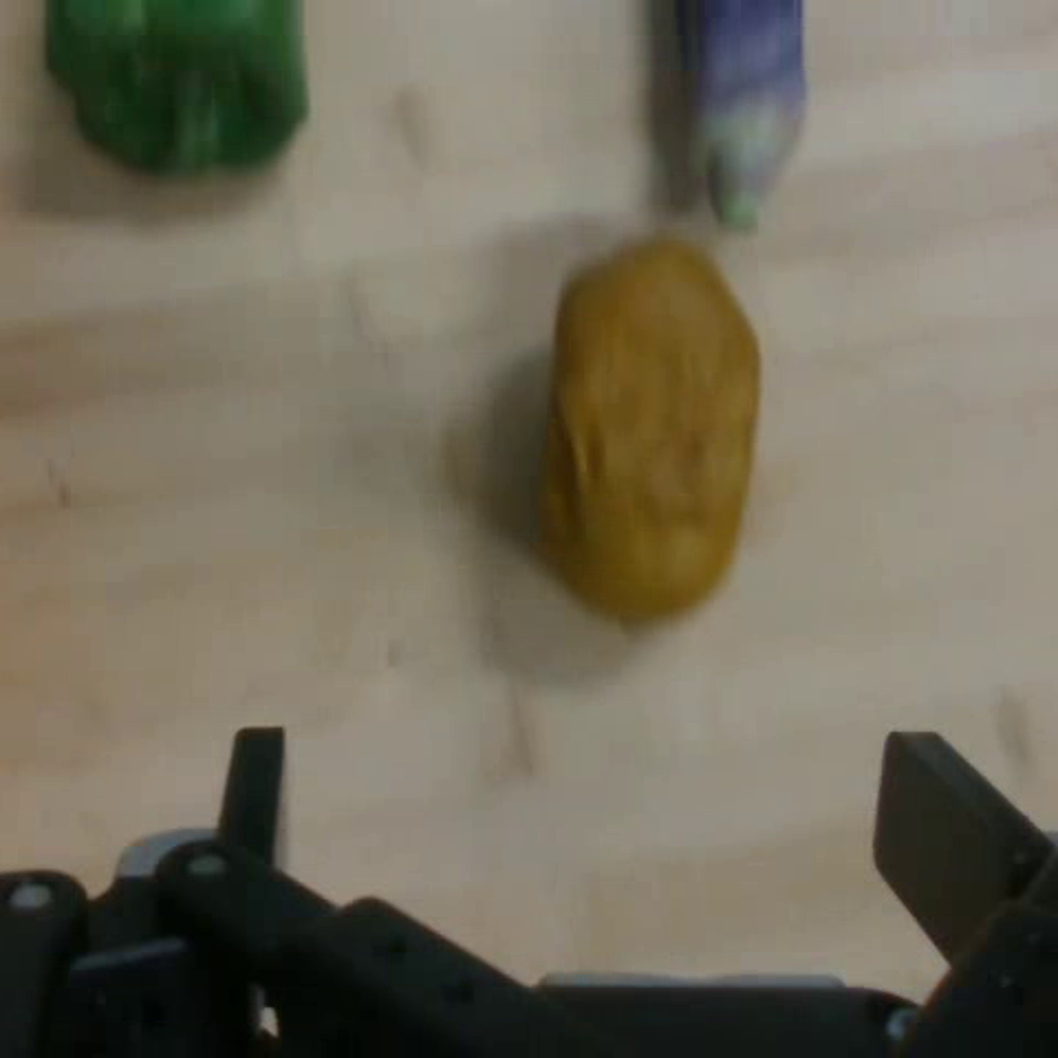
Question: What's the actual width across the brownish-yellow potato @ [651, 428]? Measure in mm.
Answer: 47 mm

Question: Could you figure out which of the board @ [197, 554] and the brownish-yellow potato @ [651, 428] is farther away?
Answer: the board

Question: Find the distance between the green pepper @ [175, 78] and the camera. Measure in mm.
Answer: 340 mm

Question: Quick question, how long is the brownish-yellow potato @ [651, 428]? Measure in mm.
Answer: 94 mm

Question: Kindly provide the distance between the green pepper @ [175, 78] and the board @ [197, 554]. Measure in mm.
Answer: 123 mm

